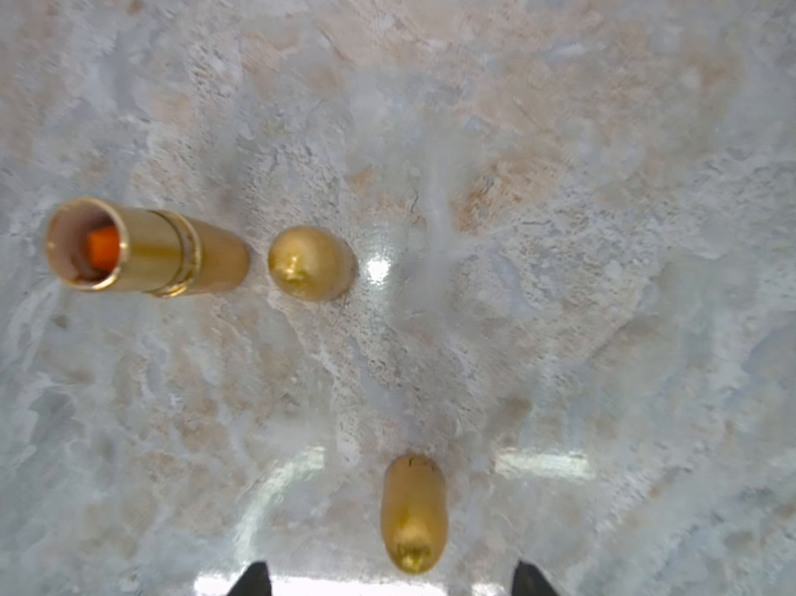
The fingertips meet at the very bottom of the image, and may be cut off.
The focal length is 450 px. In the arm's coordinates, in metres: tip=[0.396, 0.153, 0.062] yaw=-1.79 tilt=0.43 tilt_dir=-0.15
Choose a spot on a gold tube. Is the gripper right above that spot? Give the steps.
Gold tube: at (180, 255)
Going straight down, the gripper lands at: (402, 555)
Error right in the picture ≈ -0.050 m
Error up in the picture ≈ 0.066 m
Picture right, in the arm's axes = (cos(yaw), sin(yaw)) = (cos(-1.79), sin(-1.79)) = (-0.217, -0.976)
Picture up, in the arm's axes = (-sin(yaw), cos(yaw)) = (0.976, -0.217)
Move = error right × picture right + error up × picture up = -0.050 × (-0.217, -0.976) + 0.066 × (0.976, -0.217) = (0.075, 0.034) m
Target = tip + move = (0.396, 0.153) + (0.075, 0.034) = (0.471, 0.187) m
Length of the move = √(0.075² + 0.034²) = 0.082 m
Lined up (within 0.02 m)? 0.082 ≥ 0.02, so no
